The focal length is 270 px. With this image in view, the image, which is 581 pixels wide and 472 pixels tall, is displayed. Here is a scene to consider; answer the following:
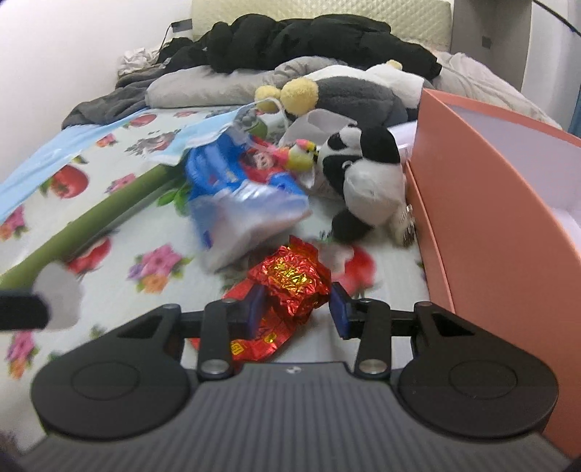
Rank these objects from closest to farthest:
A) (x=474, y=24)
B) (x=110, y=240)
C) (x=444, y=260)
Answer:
(x=444, y=260) → (x=110, y=240) → (x=474, y=24)

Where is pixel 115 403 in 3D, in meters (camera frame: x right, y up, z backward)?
(-0.036, -0.037, -0.036)

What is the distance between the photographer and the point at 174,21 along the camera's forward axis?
143.4 cm

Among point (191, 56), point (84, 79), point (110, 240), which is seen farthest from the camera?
point (84, 79)

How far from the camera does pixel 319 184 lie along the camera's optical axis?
0.26 metres

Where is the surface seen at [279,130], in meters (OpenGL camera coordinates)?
(-0.025, 0.149, -0.416)

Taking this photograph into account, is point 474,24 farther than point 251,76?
Yes

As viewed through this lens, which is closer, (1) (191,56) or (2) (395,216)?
(2) (395,216)

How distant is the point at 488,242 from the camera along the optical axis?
113mm

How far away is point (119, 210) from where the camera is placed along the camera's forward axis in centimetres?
25.2

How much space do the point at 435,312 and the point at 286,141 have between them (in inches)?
10.88

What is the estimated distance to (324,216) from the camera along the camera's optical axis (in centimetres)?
26.1

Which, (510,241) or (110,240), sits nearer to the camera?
(510,241)

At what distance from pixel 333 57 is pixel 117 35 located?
1.63 meters

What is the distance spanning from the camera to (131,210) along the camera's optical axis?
27.4 centimetres

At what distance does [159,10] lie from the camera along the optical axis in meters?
1.27

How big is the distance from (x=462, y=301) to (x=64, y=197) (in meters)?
0.46

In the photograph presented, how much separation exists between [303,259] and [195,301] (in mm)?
95

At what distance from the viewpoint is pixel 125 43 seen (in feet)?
4.03

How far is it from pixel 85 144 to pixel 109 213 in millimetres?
377

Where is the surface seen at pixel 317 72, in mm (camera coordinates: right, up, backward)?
(34, 231, -366)

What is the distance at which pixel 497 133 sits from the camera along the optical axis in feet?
0.76

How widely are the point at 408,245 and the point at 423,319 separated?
16.3cm
